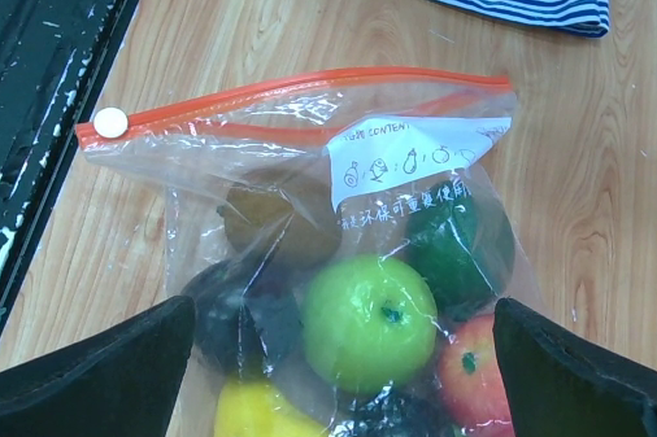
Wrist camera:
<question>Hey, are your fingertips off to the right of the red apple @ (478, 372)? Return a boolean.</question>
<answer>False</answer>
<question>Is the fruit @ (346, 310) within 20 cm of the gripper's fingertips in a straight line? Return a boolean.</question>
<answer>True</answer>
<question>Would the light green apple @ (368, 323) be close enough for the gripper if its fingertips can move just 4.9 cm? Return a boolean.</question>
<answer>False</answer>
